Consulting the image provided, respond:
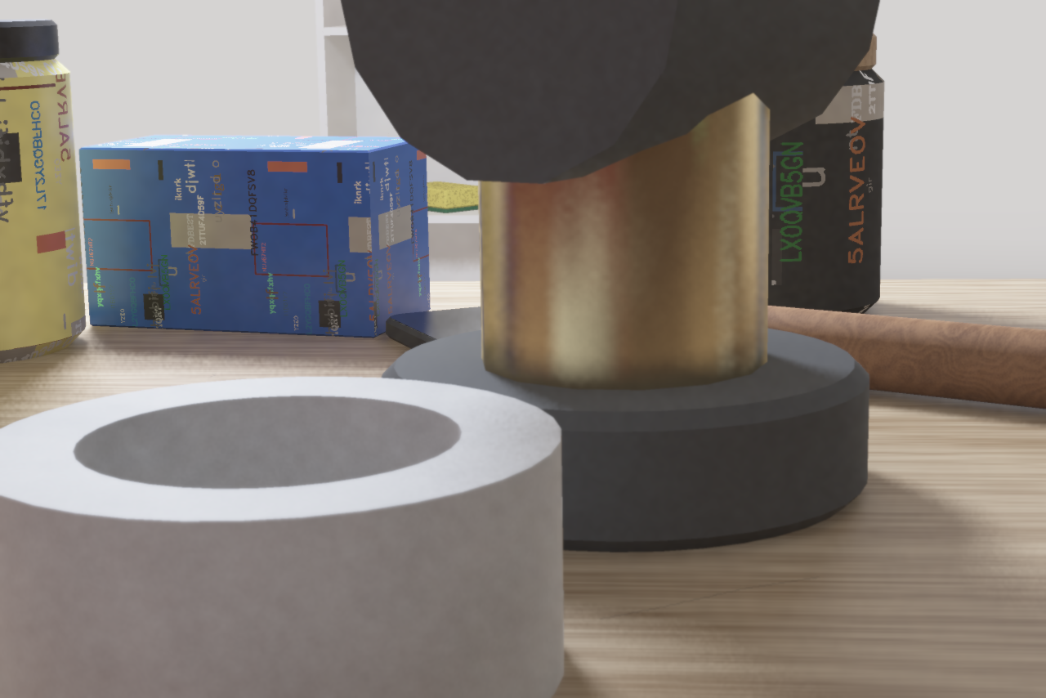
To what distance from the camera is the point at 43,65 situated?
683 millimetres

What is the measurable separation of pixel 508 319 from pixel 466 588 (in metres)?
0.16

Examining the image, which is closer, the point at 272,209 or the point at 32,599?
the point at 32,599

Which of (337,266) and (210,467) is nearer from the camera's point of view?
(210,467)

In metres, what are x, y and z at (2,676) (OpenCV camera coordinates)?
(-0.095, 0.060, 0.335)

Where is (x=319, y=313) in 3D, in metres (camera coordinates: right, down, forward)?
(-0.081, -0.014, 0.726)

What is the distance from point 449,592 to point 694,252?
16.0cm

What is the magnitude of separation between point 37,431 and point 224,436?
0.04 m

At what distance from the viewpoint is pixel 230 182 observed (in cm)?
72.7

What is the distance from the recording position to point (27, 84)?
671mm

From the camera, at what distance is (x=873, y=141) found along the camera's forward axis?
73.2 centimetres

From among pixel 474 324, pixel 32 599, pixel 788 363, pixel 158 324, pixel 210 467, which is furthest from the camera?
pixel 158 324

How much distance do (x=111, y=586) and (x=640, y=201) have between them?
0.612ft

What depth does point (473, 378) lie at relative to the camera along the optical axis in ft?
1.57

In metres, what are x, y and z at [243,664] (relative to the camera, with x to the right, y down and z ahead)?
(-0.047, 0.054, 0.311)

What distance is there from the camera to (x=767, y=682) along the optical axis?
1.179 ft

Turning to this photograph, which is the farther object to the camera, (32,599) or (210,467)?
(210,467)

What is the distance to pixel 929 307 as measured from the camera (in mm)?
768

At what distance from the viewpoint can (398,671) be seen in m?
0.32

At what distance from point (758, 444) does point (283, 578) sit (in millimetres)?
165

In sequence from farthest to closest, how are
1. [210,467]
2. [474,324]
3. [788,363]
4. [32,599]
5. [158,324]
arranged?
[158,324]
[474,324]
[788,363]
[210,467]
[32,599]

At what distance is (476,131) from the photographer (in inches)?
17.54

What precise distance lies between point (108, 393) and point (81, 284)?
0.10 meters
